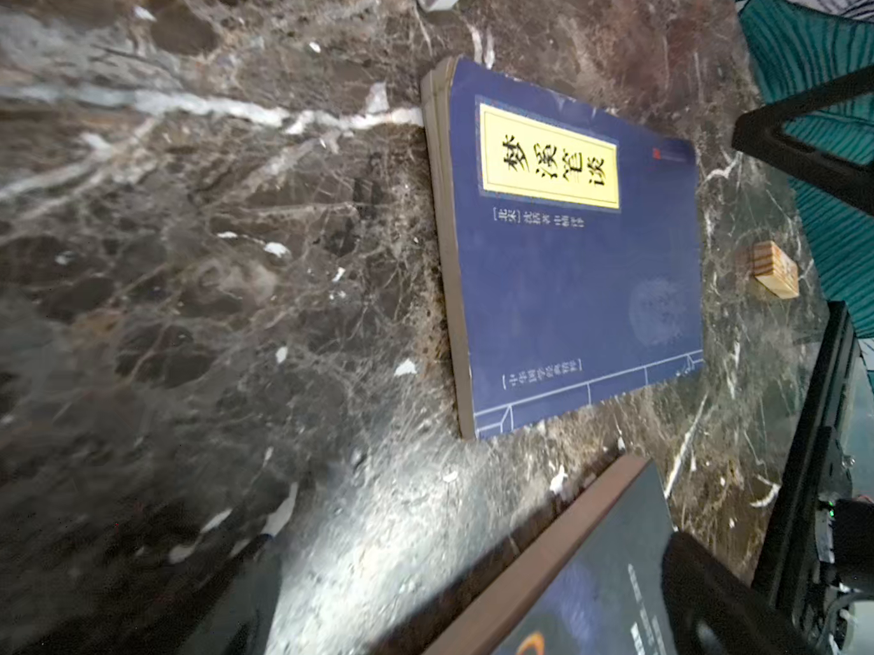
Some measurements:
In the OpenGL convention, where the camera looks down the negative z axis, which object has the more negative z value, the black wolf-eye book or the wooden block @ (771, 268)?
Answer: the wooden block
Stitching this image onto the right end of a panorama, would the black wolf-eye book sit nearer the stitch line than the far edge?
Answer: no
If you set aside whichever of the black wolf-eye book and the wooden block @ (771, 268) is farther from the camera, is the black wolf-eye book what remains?
Answer: yes
In the image, which direction should the black wolf-eye book be nudged to increase its distance from the wooden block @ (771, 268), right or left?
Answer: left
Swinging the camera left or right: which one points it more away from the wooden block @ (771, 268)?
Answer: left
